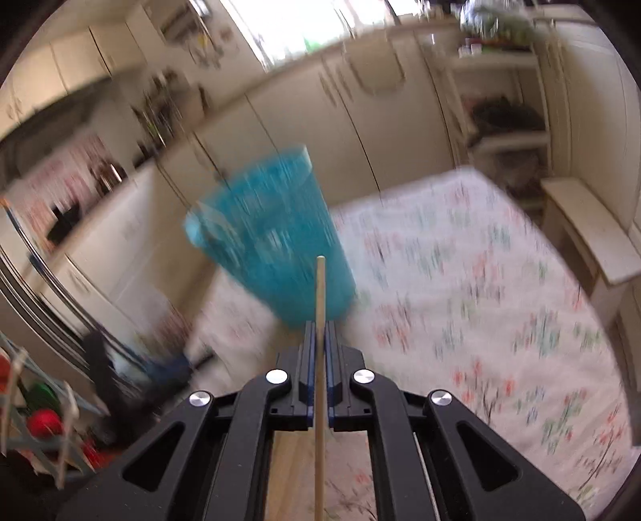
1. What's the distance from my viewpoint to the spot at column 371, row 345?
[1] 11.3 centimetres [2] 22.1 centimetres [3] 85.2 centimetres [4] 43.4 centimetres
[2] 22.1 centimetres
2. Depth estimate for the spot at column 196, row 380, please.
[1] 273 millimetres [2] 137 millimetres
[1] 273 millimetres
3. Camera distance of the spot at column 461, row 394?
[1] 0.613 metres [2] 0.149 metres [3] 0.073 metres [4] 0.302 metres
[2] 0.149 metres
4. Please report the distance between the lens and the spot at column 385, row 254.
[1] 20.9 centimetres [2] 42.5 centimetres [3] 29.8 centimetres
[3] 29.8 centimetres
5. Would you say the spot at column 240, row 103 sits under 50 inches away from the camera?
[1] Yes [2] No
[1] Yes
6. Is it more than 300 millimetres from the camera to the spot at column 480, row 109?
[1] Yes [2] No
[1] Yes
